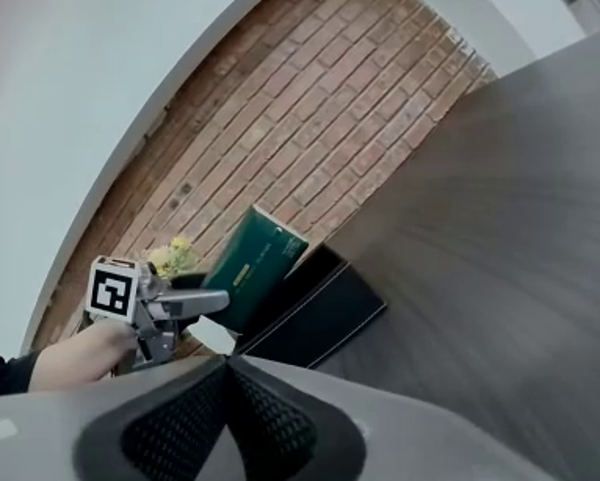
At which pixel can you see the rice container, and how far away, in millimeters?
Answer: not in this picture
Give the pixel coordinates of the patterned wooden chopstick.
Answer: not in this picture
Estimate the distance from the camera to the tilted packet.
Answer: 279 mm
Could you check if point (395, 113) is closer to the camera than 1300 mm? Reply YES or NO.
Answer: YES
